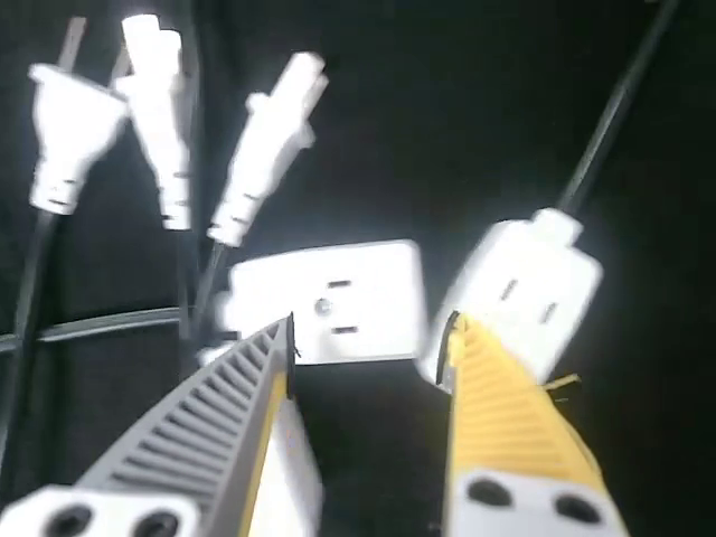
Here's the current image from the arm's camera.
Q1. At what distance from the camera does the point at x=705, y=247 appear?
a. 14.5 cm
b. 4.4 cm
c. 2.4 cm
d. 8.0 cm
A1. a

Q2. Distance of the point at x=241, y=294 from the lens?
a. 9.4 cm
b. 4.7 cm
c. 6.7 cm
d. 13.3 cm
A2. d

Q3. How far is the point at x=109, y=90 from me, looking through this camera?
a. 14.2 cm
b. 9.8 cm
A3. a

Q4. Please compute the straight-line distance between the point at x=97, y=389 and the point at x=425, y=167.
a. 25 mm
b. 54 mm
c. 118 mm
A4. c

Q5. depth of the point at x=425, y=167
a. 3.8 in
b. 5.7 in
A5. b

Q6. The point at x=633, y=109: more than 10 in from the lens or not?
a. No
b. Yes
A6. a

